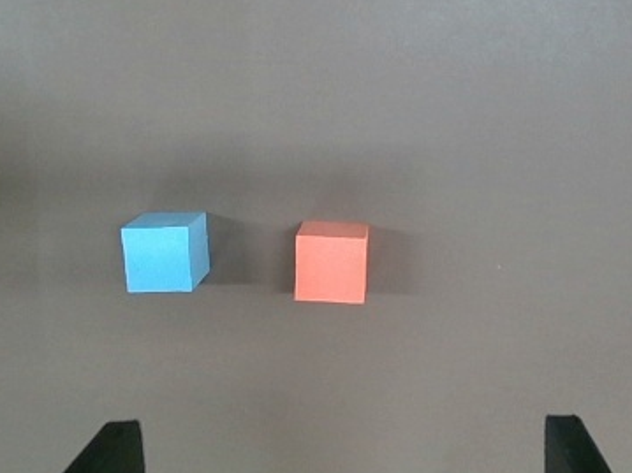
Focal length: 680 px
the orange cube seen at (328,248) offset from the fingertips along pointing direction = 43 cm.
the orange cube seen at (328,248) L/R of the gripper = Left.
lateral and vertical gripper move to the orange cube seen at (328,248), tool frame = 4 cm to the left, 5 cm down.
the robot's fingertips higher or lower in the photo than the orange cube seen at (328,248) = Lower.
